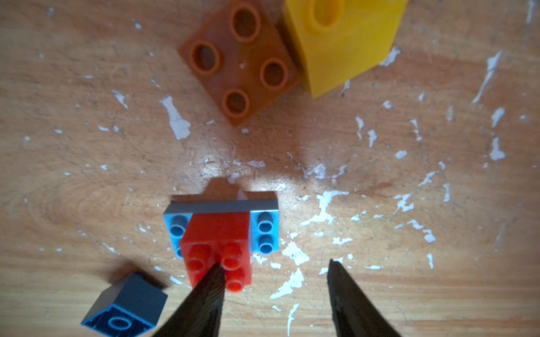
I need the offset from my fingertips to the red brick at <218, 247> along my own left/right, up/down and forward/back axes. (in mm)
26mm left, 14mm up, 1mm forward.
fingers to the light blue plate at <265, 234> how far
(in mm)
Approximately 17mm.
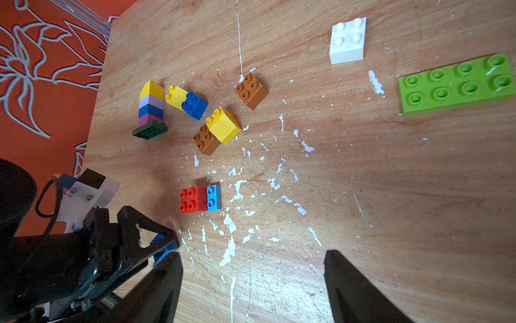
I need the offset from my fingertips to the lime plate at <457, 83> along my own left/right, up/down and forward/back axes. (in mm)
165mm right, 72mm up, 94mm forward.
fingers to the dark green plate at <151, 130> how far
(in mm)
Approximately 330mm.
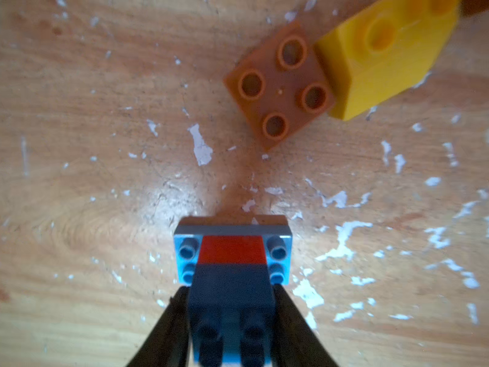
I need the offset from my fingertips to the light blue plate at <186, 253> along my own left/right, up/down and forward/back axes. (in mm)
24mm left, 6mm up, 18mm forward.
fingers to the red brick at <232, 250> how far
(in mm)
Approximately 19mm.
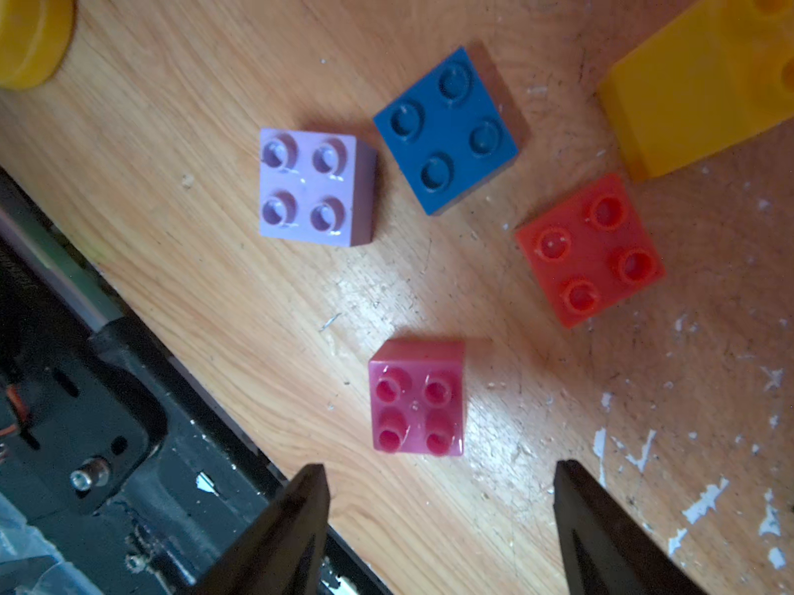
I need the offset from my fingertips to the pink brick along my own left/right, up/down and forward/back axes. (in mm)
9mm left, 10mm up, 20mm forward.
